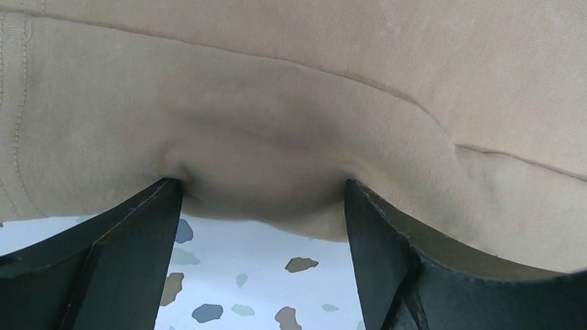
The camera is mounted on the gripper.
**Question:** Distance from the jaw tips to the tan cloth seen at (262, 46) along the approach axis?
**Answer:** About 35 millimeters.

